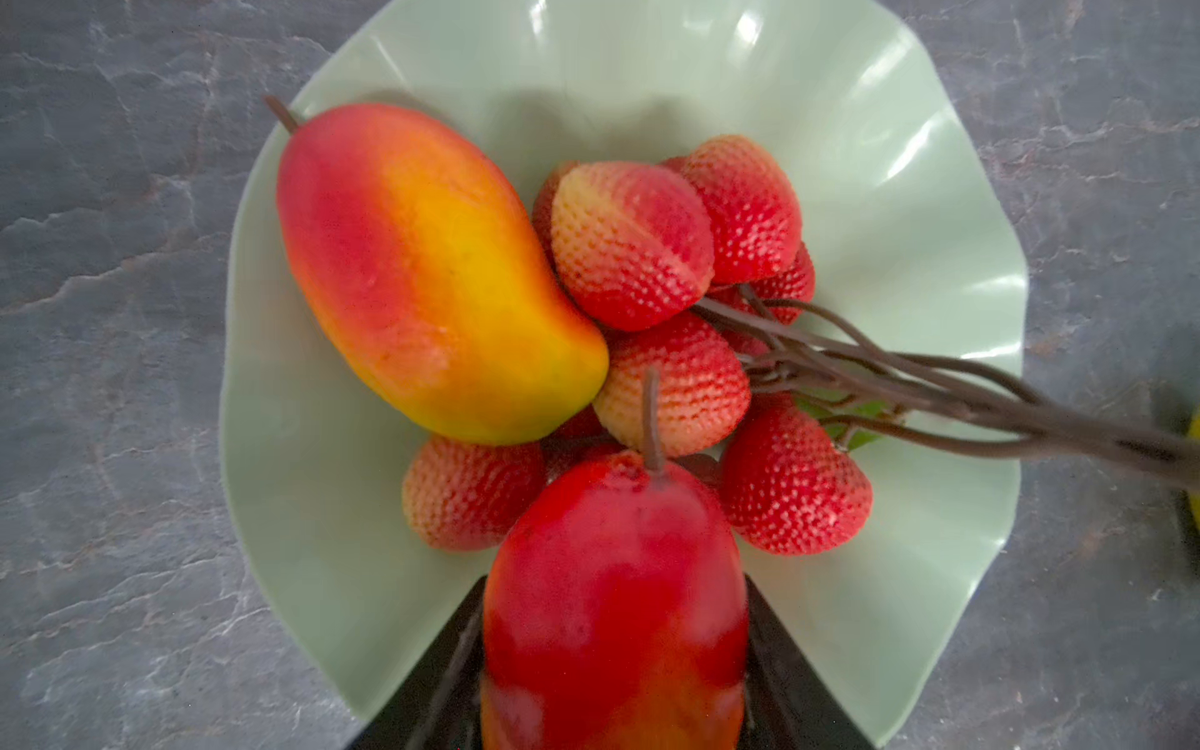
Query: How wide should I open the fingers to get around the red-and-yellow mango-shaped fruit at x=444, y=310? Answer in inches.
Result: Best guess: 1.9 in.
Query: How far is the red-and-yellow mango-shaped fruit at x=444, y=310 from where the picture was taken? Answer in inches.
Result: That's 3.1 in.
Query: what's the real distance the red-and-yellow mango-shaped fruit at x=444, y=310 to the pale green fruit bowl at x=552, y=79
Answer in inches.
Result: My estimate is 3.3 in.
